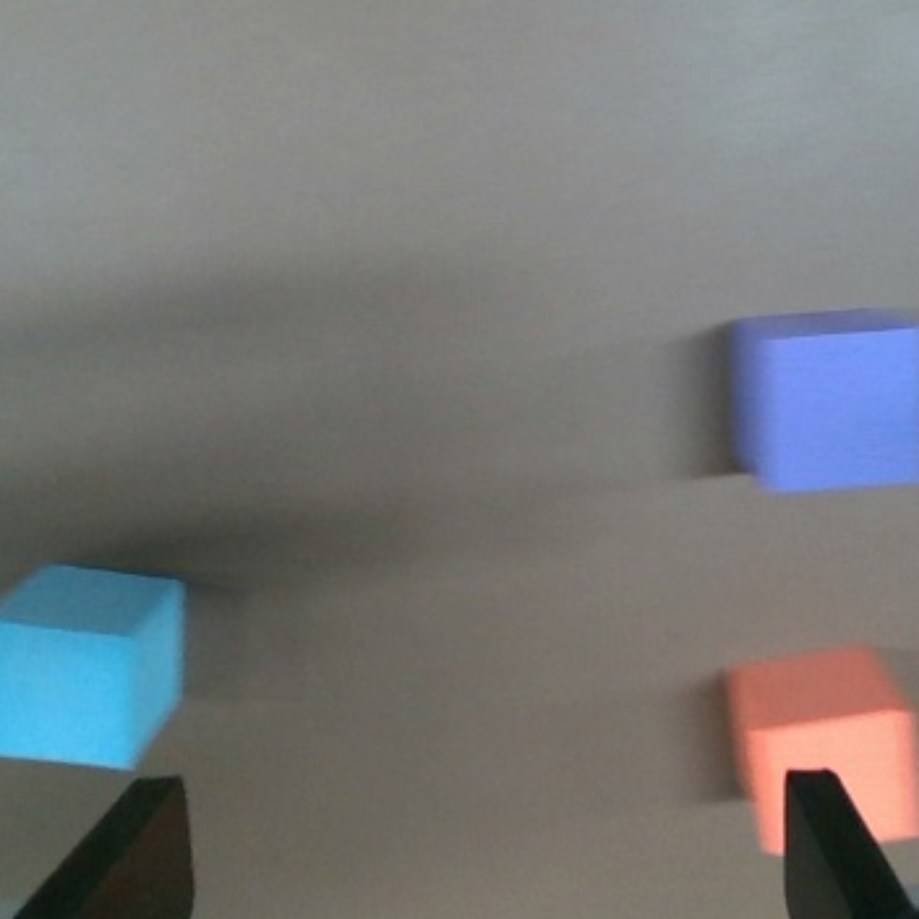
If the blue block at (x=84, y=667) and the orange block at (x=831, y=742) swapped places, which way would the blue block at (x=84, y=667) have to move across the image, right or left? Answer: Right.
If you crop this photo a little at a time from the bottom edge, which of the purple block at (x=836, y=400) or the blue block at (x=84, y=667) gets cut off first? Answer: The blue block.
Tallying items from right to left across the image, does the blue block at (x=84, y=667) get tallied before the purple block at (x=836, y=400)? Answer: No.
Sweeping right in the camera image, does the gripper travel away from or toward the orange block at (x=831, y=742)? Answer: Toward.
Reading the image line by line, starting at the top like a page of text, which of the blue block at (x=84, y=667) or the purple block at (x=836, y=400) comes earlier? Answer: The purple block.
